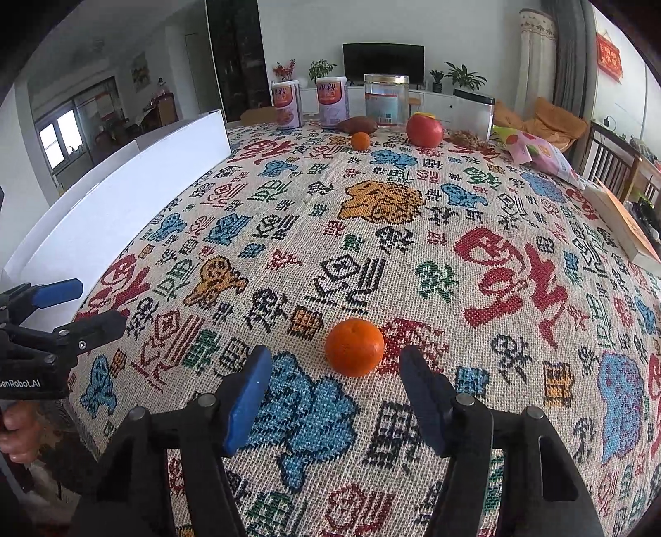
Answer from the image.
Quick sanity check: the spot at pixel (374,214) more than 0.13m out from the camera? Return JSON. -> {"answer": true}
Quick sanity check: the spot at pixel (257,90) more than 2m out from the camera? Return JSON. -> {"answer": true}
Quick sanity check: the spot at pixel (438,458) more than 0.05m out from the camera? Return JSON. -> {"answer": true}
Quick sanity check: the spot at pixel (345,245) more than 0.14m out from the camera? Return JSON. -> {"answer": true}
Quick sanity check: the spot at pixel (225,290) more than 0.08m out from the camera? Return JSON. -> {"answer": true}
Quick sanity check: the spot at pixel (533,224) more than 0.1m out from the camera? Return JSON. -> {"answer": true}
